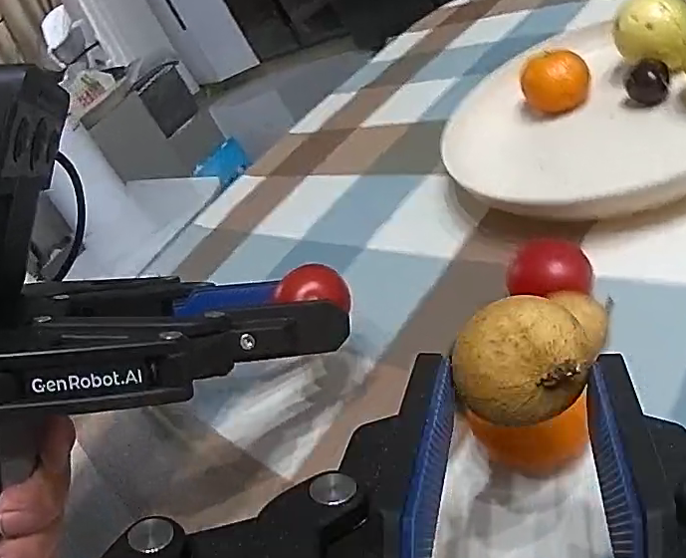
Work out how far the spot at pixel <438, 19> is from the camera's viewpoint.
About 25 inches.

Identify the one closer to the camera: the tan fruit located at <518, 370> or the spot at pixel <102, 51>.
Looks like the tan fruit located at <518, 370>.

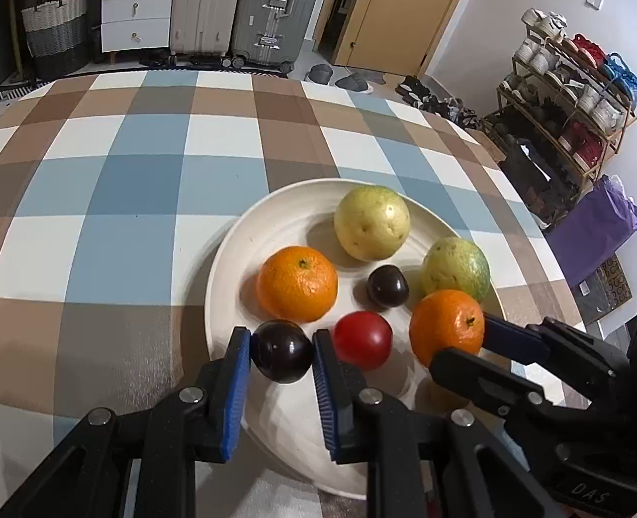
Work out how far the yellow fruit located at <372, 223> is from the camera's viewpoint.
About 7 inches.

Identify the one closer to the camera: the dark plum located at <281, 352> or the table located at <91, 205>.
Looks like the dark plum.

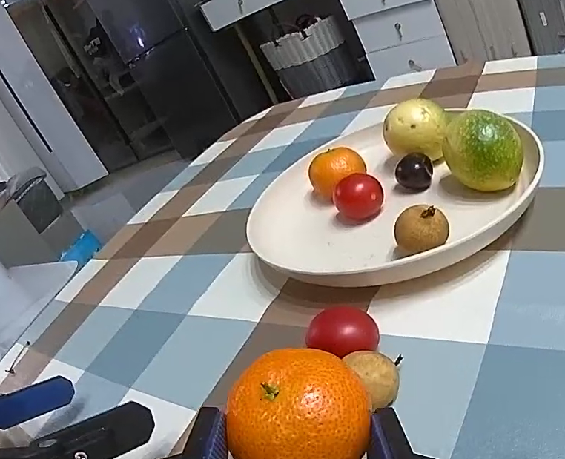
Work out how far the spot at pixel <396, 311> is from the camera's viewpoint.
About 9 inches.

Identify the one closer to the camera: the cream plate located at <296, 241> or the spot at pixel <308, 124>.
Looks like the cream plate located at <296, 241>.

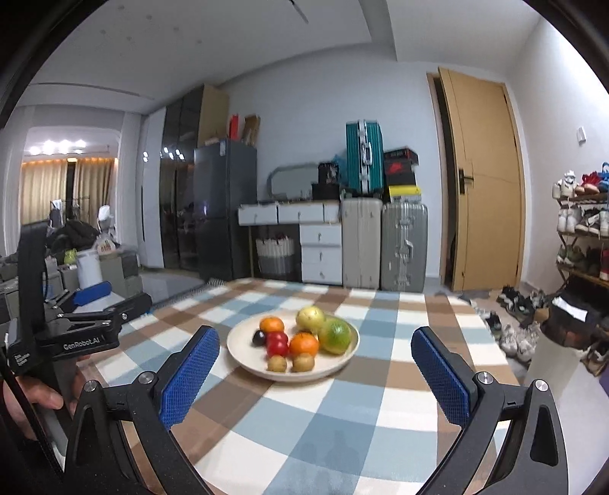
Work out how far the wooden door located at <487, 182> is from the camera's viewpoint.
About 63 inches.

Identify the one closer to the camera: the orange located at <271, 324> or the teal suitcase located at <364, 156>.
Looks like the orange.

